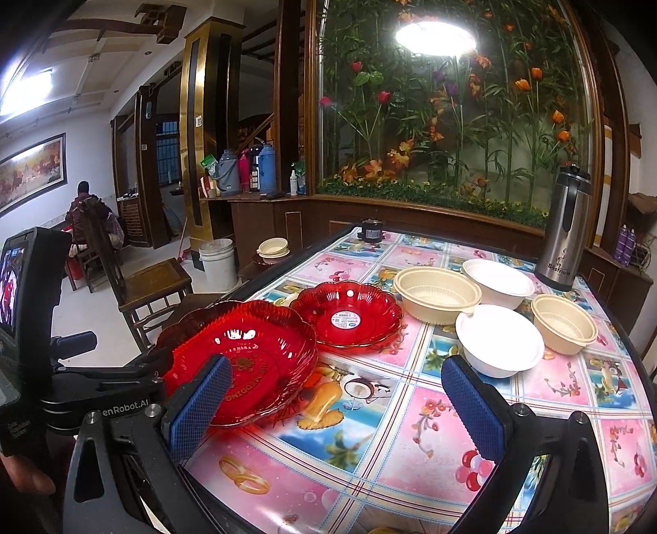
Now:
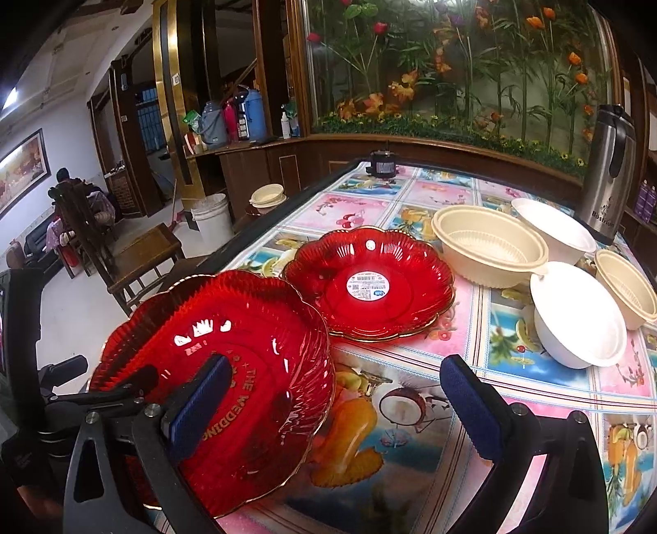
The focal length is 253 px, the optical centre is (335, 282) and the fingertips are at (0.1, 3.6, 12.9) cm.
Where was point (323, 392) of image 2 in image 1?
[310, 377]
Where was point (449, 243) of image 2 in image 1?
[403, 294]
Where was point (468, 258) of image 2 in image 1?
[413, 303]
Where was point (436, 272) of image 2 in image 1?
[391, 313]
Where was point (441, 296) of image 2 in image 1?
[393, 328]
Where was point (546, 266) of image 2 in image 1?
[475, 307]
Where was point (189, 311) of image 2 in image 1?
[222, 323]
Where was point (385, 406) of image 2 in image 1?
[348, 387]
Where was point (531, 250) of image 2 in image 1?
[470, 297]
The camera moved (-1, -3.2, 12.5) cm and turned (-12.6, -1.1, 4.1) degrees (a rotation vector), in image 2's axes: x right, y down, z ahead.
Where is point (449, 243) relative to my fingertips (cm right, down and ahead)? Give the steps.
In image 1: (403, 294)
Lens distortion: too large to triangulate
Estimated depth ≈ 22.7 cm
Right of the camera ≈ 11.1 cm
Down from the camera ≈ -3.8 cm
Offset = (right, down, depth) - fingertips = (11.1, -3.8, 22.7) - (0.1, 3.6, 12.9) = (11.0, -7.4, 9.8) cm
Between the fingers? no
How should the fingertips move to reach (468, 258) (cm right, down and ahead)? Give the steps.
In image 1: (413, 303)
Lens distortion: too large to triangulate
Estimated depth ≈ 21.2 cm
Right of the camera ≈ 12.4 cm
Down from the camera ≈ -2.2 cm
Offset = (right, down, depth) - fingertips = (12.4, -2.2, 21.2) - (0.1, 3.6, 12.9) = (12.3, -5.8, 8.3) cm
Between the fingers? no
